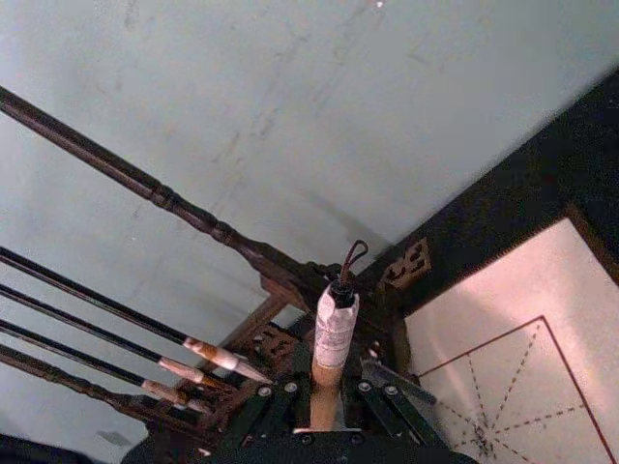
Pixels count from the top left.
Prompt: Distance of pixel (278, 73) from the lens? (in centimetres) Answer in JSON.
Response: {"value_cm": 28.4}

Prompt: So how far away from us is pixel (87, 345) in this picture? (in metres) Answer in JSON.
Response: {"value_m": 0.545}

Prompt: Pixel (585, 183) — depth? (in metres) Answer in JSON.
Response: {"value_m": 0.234}

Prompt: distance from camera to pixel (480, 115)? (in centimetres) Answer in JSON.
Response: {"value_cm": 29.3}

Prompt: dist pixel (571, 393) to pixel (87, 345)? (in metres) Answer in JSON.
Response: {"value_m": 0.580}

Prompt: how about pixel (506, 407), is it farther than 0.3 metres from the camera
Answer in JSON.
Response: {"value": false}

